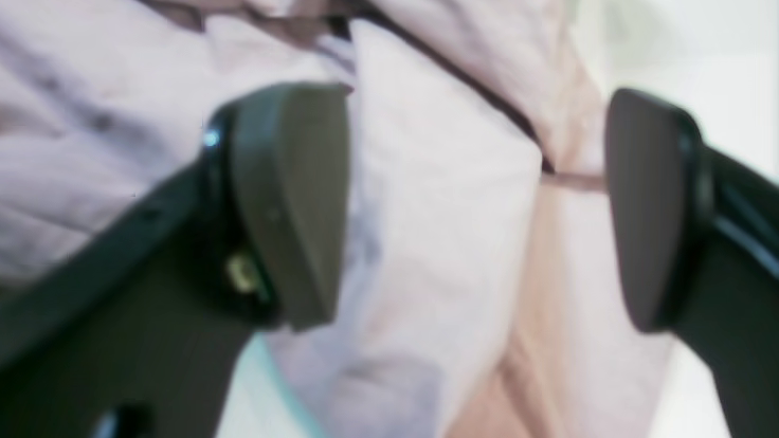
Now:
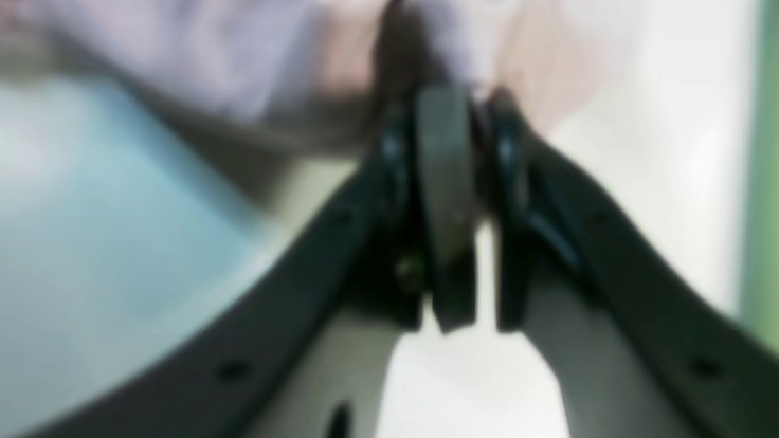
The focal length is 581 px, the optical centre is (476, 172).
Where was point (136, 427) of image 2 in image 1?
on the gripper
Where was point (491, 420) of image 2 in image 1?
out of view
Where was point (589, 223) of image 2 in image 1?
on the gripper
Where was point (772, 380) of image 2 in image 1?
on the gripper
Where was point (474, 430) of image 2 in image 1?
out of view
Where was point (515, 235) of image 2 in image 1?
on the gripper
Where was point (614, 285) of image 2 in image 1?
on the gripper
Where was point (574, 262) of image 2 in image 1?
on the gripper
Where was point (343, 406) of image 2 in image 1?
on the gripper
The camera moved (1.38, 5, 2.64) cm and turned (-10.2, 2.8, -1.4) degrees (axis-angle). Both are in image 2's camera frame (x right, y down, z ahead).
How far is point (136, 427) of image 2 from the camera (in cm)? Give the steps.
Match in image 1: it moves with the camera, so can't triangulate
Depth by eye ≈ 5.0 cm
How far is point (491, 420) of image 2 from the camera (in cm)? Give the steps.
Match in image 1: out of view, so can't triangulate
Depth by eye ≈ 19.7 cm
